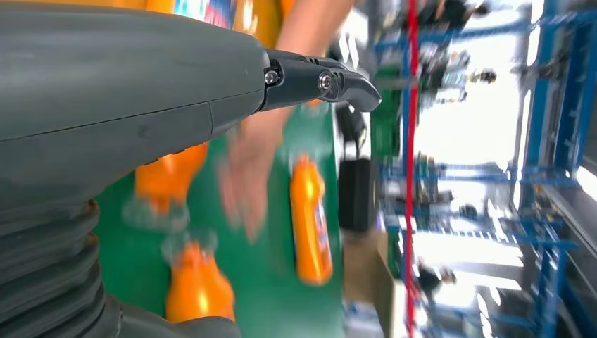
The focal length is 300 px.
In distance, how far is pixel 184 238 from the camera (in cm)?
39.2
